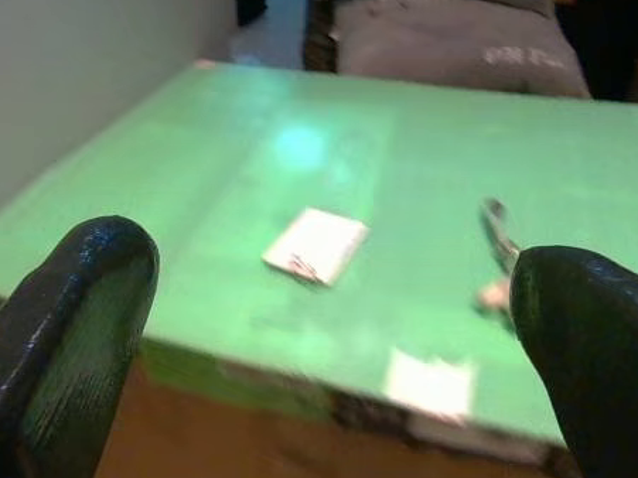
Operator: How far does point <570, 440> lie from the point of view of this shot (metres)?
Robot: I'd say 0.090 m.
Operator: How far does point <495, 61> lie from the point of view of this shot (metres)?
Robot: It's roughly 0.884 m from the lens.
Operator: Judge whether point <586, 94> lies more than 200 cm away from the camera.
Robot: no
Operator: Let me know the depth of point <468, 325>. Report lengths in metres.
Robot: 0.374 m from the camera.
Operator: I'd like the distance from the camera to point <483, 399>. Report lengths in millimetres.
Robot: It's about 332 mm away.
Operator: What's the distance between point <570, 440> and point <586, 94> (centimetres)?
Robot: It comes to 93.3 cm.
